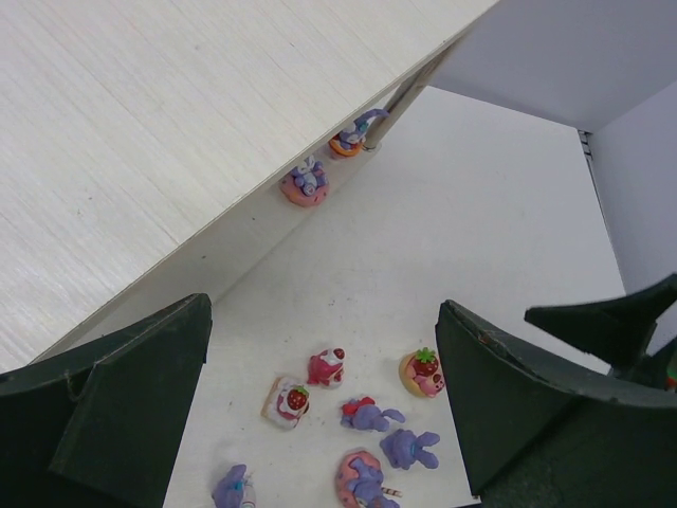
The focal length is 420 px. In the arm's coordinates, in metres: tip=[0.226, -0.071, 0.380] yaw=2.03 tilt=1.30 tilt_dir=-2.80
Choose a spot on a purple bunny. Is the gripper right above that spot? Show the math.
Purple bunny: at (403, 449)
Spot straight below the gripper: (204, 388)
Offset right in the image ≈ 0.228 m
Offset up in the image ≈ -0.060 m
Image right, in the arm's axes = (cos(yaw), sin(yaw)) = (cos(2.03), sin(2.03)) = (-0.443, 0.896)
Image up, in the arm's axes = (-sin(yaw), cos(yaw)) = (-0.896, -0.443)
Move = offset right × image right + offset up × image up = 0.228 × (-0.443, 0.896) + (-0.060) × (-0.896, -0.443) = (-0.047, 0.231) m
Goal = tip + move = (0.226, -0.071) + (-0.047, 0.231) = (0.179, 0.160) m
Length of the move = √((-0.047)² + 0.231²) = 0.236 m
Lined up (within 0.02 m)? 0.236 ≥ 0.02, so no
